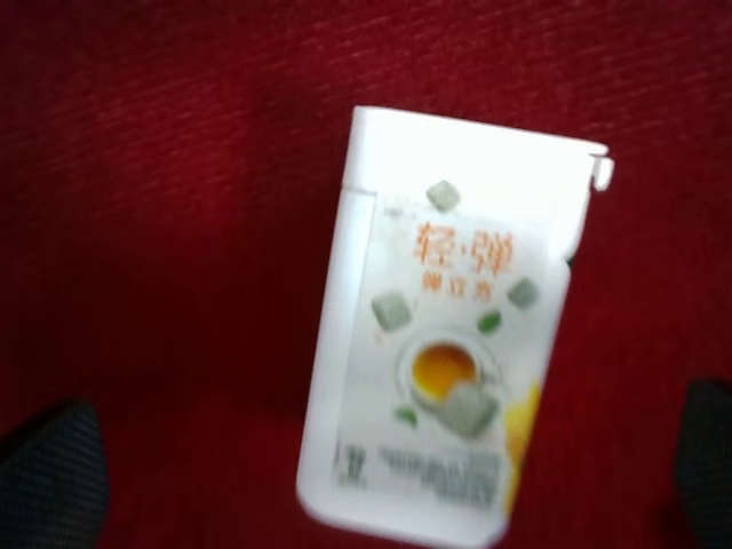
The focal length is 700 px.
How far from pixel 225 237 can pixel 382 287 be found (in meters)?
0.05

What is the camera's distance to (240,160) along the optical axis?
0.16 meters

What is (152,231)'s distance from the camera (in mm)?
162

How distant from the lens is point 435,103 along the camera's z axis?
15.0 cm

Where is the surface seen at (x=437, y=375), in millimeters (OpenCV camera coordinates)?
(12, 18, 124)

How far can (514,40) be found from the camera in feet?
0.48

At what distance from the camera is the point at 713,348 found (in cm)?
15.8

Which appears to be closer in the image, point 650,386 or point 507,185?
point 507,185

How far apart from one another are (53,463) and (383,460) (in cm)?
5.6

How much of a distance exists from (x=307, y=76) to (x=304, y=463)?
0.08 metres

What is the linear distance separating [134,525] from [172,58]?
4.55 inches

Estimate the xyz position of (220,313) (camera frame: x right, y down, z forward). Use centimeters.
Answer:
(-3.5, 0.9, 16.5)

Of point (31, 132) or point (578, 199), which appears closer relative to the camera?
point (578, 199)

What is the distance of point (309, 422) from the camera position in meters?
0.13

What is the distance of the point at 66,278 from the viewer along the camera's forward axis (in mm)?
166

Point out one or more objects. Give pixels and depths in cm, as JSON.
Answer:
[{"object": "carton", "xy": [446, 332], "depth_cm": 12.2}]

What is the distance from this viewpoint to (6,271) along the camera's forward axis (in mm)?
167
